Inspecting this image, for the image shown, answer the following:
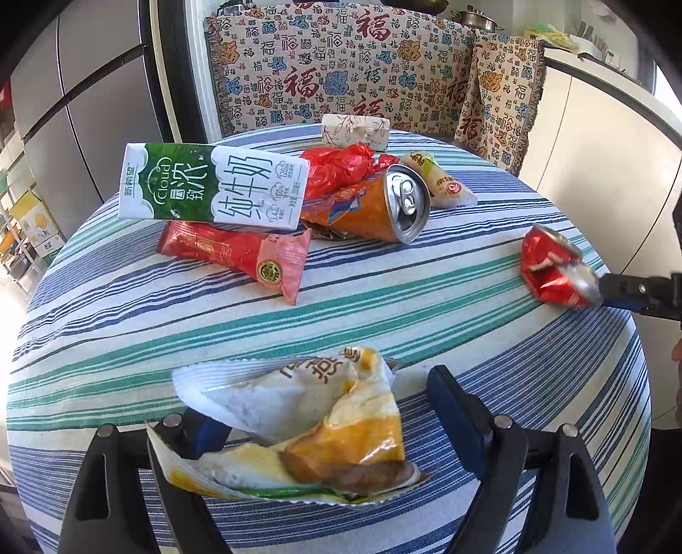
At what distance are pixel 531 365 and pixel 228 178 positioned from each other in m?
0.209

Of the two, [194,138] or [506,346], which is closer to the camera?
[506,346]

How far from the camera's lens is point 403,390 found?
0.379 ft

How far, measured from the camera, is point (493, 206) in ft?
0.723

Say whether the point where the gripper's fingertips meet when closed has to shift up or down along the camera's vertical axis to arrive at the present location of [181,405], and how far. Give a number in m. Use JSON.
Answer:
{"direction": "down", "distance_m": 0.021}

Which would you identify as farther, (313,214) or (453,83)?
(453,83)

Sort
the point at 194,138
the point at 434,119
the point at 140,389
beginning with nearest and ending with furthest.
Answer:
the point at 140,389 < the point at 194,138 < the point at 434,119

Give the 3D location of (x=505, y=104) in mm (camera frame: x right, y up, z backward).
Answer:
(591, 665, -588)

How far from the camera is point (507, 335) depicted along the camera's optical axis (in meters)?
0.132

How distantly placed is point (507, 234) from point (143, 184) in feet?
0.900

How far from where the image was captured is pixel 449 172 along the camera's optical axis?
259mm

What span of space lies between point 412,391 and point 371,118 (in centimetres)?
28.0

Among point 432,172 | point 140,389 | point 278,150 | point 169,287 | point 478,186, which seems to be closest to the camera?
point 140,389

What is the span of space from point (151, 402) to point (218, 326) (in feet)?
0.194

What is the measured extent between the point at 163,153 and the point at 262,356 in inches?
4.98

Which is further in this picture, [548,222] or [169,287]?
[548,222]

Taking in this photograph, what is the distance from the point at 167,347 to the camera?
12.6 cm

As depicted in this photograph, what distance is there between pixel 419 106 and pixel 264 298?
103.5cm

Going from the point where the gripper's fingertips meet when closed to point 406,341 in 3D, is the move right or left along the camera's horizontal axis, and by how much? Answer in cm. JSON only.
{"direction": "right", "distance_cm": 3.7}

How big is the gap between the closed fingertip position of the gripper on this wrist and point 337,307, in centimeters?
3.1

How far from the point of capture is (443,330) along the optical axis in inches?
5.33

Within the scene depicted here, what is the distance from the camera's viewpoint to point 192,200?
5.05 inches

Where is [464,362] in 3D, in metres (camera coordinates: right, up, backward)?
(0.067, -0.036, -0.123)

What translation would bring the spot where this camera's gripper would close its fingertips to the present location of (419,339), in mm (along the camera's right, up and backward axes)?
(44, 11, -2)

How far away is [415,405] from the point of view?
111mm

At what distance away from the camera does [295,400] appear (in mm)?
79

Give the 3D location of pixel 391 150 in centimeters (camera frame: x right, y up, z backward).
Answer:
(7.0, 18.2, -29.0)
